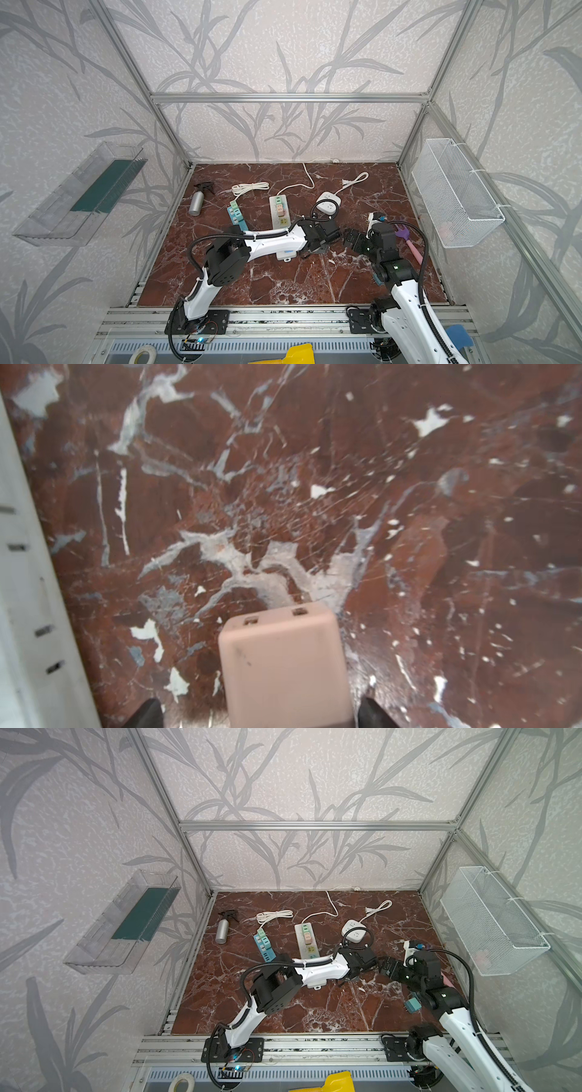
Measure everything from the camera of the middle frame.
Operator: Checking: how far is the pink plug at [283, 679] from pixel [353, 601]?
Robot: Close to 43 mm.
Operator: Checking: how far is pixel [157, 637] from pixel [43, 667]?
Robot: Close to 38 mm.
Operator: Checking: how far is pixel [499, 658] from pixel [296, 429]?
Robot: Close to 120 mm.
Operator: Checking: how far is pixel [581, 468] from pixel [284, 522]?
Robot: Close to 118 mm.
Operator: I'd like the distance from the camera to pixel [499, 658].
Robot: About 122 mm from the camera.
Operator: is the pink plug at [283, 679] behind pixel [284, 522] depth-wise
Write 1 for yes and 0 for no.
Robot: 0
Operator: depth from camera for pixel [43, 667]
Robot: I'd say 85 mm.
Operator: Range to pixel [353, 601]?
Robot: About 116 mm from the camera.
